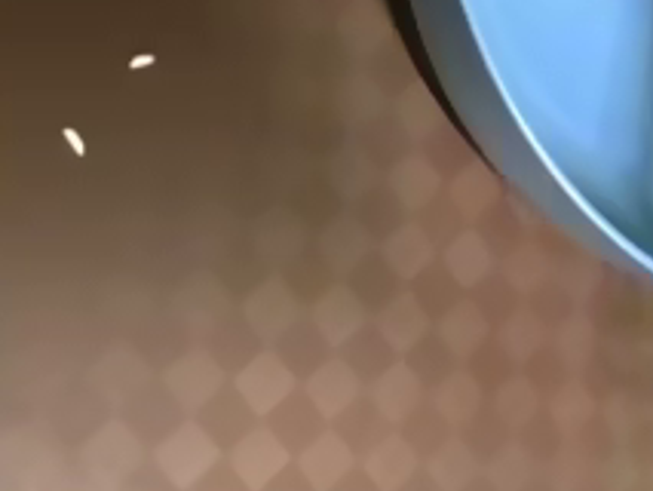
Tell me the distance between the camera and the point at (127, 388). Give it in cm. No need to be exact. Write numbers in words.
twenty-two centimetres
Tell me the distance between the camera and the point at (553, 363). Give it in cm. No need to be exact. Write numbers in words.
twenty-seven centimetres
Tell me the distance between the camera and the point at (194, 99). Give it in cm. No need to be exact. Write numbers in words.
twenty-three centimetres
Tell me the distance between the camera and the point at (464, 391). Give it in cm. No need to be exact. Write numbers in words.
twenty-six centimetres
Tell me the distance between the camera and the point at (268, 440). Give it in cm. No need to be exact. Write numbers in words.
twenty-three centimetres
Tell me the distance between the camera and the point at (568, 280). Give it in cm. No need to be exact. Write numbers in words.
twenty-seven centimetres
